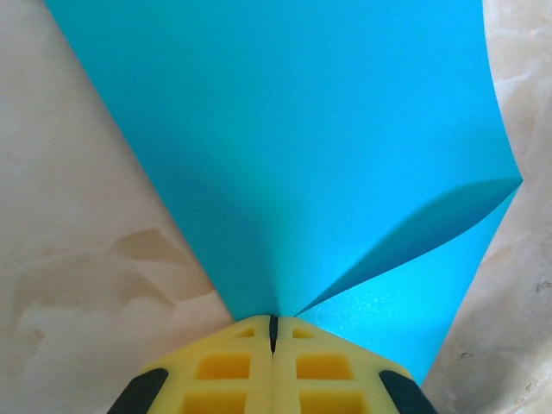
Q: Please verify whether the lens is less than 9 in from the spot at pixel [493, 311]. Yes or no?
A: yes
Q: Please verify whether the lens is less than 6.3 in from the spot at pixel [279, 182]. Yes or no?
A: yes
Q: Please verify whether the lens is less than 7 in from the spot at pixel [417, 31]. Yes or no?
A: yes
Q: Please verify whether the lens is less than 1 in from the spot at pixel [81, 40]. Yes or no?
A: no
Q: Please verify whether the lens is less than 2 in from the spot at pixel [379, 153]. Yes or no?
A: no
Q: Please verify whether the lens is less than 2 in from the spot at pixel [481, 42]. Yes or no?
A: no
